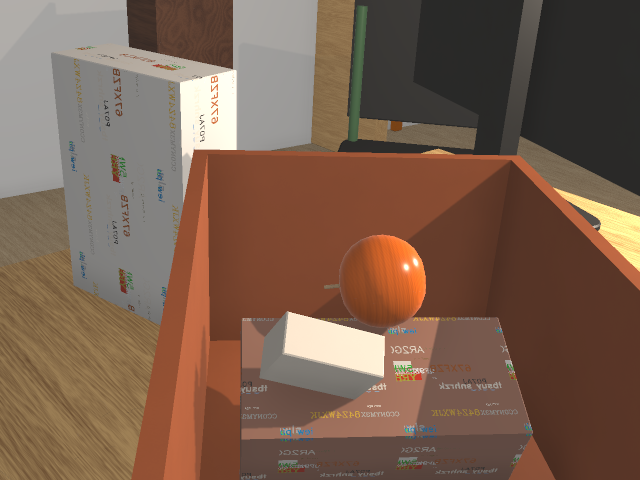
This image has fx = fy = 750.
Question: Is the box at (396, 423) more in the foreground than the point at (563, 162)? (Y/N)
Answer: Y

Question: Please report the distance between the lens and the monitor at (541, 77). In centimeters, please.
Answer: 85.3

Question: Relative to the point at (443, 187), how far back does the point at (407, 47) sit, in centimeters?
Answer: 135.9

Question: What is the direct line distance between the monitor at (541, 77) and the point at (65, 128), in centimeters?
Answer: 52.3

Question: Estimate, in the real 3D scene, the distance from the box at (396, 423) to the point at (407, 47). In centimeters, please.
Answer: 164.1

Question: From where this photo was taken, how far away is the point at (322, 339), in centimeters?
Answer: 42.1

Question: Between the point at (473, 114) and the point at (497, 198), what's closest to the camera?
Answer: point at (497, 198)

